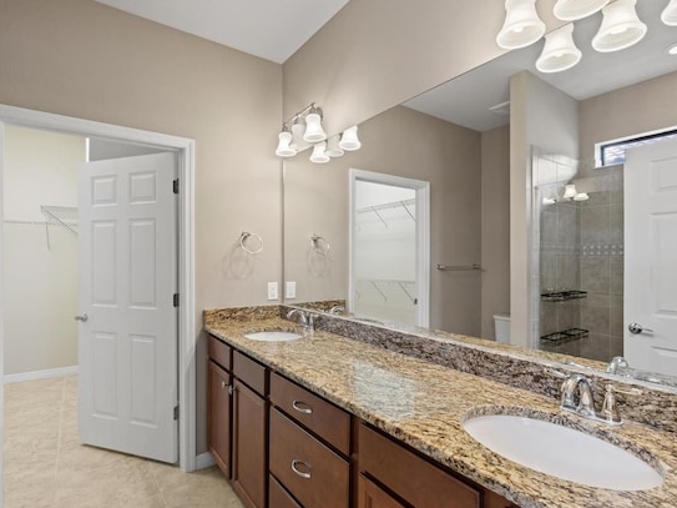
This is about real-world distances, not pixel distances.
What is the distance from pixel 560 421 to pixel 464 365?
473mm

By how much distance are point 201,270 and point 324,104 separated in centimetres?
130

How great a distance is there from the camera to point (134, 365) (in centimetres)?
252

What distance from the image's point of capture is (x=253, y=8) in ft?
7.24

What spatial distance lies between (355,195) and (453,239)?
2.40ft

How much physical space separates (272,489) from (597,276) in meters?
1.50

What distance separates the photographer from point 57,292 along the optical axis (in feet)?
13.9

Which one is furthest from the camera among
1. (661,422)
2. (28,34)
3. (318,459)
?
(28,34)

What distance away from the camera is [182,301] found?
7.86ft

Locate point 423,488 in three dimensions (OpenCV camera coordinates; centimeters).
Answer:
(20, 57, 93)

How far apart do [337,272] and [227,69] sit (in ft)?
5.05

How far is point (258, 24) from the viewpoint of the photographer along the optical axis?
236cm

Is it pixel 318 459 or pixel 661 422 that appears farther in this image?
pixel 318 459

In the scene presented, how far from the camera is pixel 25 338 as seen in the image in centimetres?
406

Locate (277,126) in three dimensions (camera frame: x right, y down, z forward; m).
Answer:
(-0.44, -0.92, 2.79)

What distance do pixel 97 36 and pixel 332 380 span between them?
224 cm

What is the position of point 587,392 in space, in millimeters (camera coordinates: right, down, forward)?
(682, 379, 1058)

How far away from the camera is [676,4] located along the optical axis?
1.03 meters

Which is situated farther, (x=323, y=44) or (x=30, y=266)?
(x=30, y=266)

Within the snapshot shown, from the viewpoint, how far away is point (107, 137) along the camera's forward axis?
2180 mm

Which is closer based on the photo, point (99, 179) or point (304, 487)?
point (304, 487)

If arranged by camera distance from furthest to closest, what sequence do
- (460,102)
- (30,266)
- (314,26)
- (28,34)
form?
(30,266) > (314,26) > (28,34) > (460,102)

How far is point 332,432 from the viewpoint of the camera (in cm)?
126
